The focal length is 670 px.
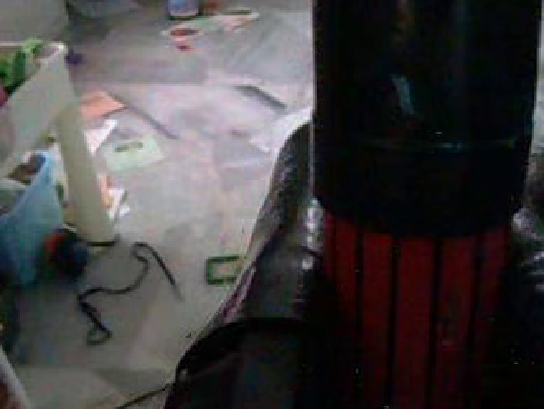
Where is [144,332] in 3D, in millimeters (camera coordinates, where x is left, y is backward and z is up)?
(215, -1183, -218)

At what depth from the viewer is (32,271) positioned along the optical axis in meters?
1.29

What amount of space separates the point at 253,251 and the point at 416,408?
0.03m

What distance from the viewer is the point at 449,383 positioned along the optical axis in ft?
0.23

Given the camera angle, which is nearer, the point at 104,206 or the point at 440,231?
the point at 440,231

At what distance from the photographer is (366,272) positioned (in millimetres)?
67

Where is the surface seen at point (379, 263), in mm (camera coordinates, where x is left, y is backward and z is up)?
(-11, -66, -6)

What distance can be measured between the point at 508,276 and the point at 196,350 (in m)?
0.03

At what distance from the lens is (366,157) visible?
2.43 inches

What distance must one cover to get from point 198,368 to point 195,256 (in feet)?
4.21

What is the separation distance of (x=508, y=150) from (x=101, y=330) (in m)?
1.20

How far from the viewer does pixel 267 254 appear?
76 millimetres

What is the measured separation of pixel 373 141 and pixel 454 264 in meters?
0.01

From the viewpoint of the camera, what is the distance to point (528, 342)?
2.43 inches

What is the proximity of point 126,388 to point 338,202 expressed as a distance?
108.6cm

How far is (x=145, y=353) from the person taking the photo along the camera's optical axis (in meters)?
1.14

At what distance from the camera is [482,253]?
6.4cm

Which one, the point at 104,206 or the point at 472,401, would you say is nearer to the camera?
the point at 472,401

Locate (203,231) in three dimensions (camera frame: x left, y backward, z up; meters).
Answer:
(0.136, -1.397, -0.055)

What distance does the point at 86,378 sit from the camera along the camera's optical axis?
111.4 cm
